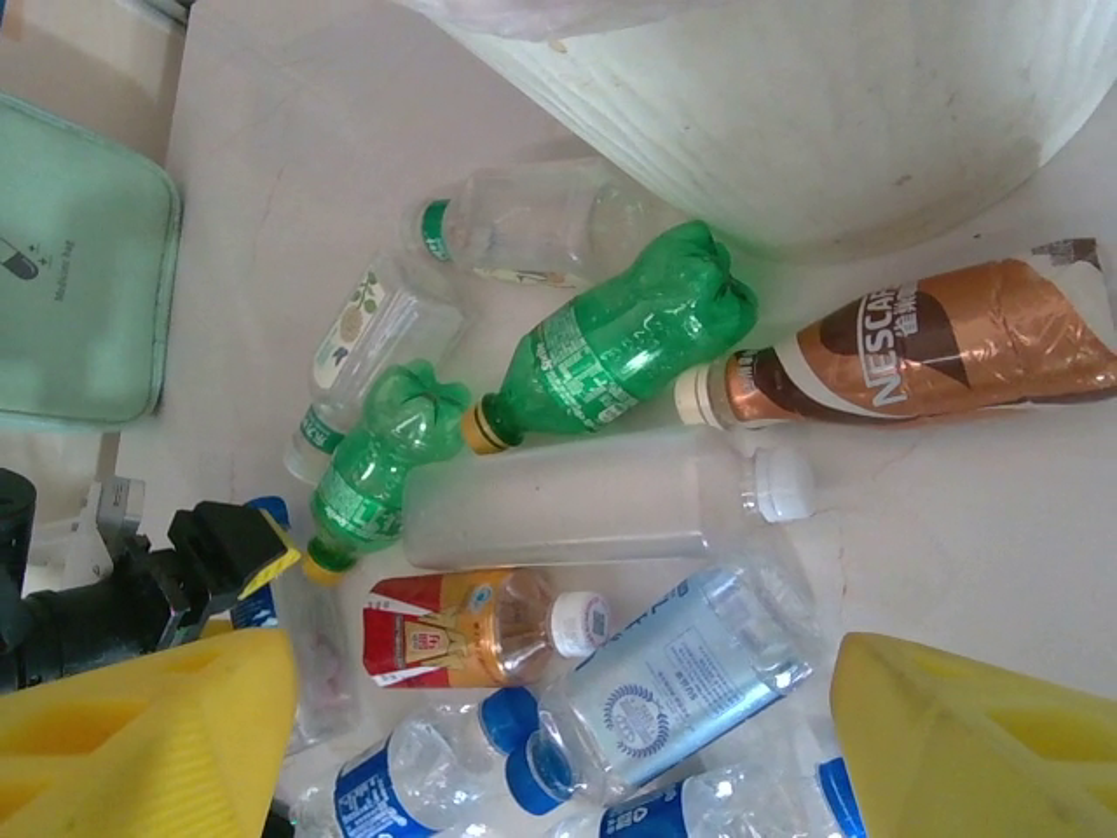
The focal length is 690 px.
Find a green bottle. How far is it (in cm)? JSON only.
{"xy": [615, 348], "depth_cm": 31.1}
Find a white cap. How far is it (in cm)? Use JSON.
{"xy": [786, 479], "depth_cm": 27.5}
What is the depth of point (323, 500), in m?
0.40
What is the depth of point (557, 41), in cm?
16.4
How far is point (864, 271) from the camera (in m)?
0.31
